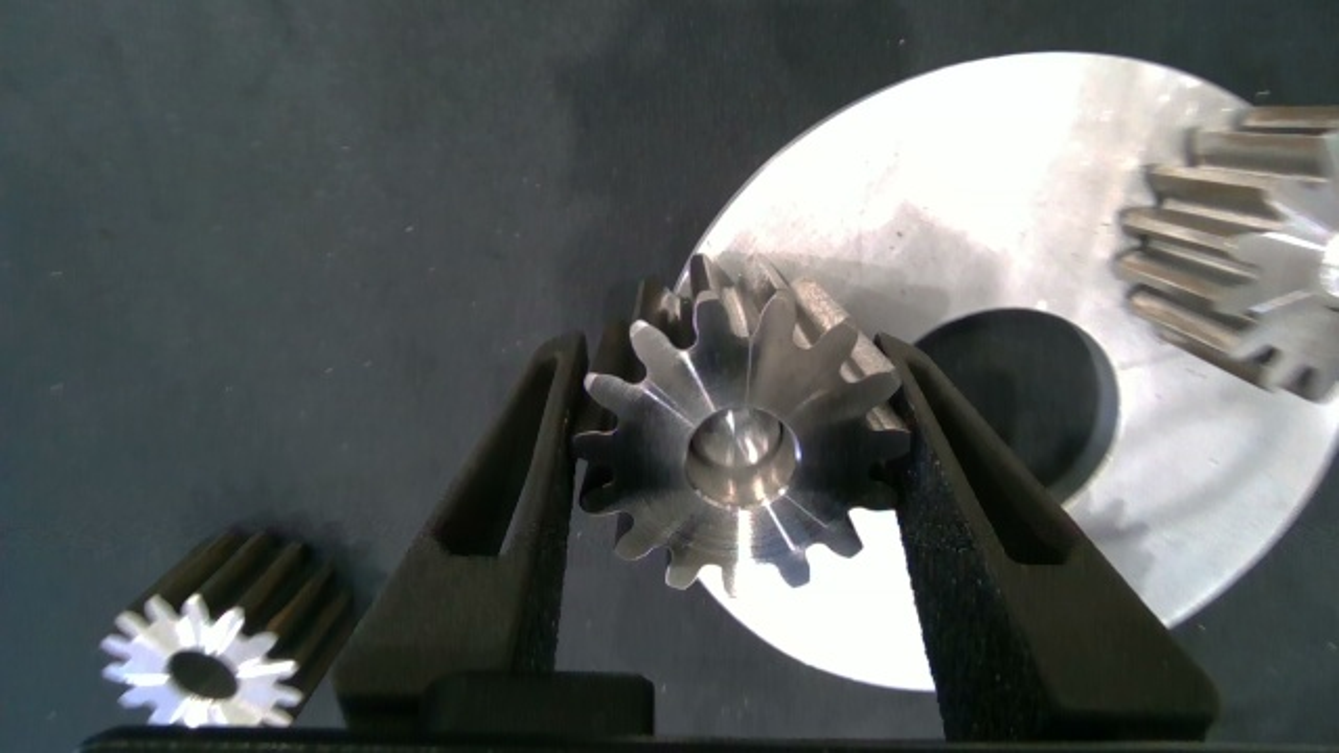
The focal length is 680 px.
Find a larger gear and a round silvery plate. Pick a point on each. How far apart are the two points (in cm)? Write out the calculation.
Larger gear: pixel (750, 440), depth ≈ 10.9 cm
Round silvery plate: pixel (942, 201), depth ≈ 11.7 cm
Difference in the image plane ≈ 5.3 cm
Depth difference = 11.7 - 10.9 = 0.8 cm
Straight-line distance = √(difference in the image plane² + depth difference²) = √(5.3² + 0.8²) = 5.4 cm
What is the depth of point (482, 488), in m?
0.086
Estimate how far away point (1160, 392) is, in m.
0.130
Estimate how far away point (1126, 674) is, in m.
0.066
